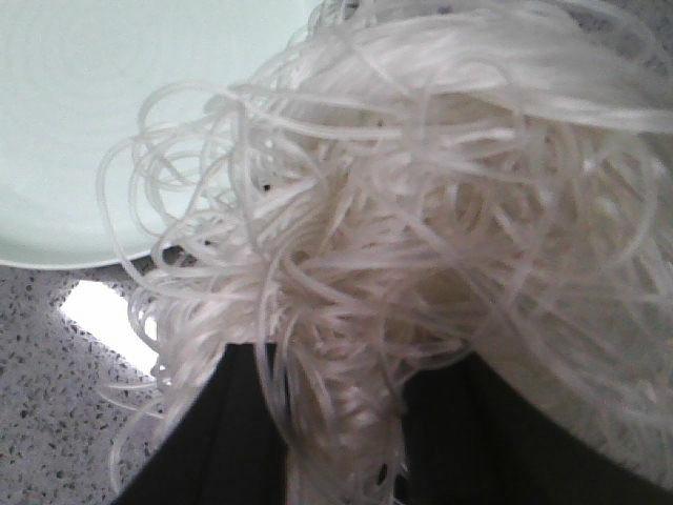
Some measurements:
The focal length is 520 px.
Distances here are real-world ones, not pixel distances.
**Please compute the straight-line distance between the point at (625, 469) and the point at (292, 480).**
~5.2 centimetres

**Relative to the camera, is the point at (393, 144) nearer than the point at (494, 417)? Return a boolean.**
False

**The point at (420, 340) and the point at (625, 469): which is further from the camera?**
The point at (420, 340) is further.

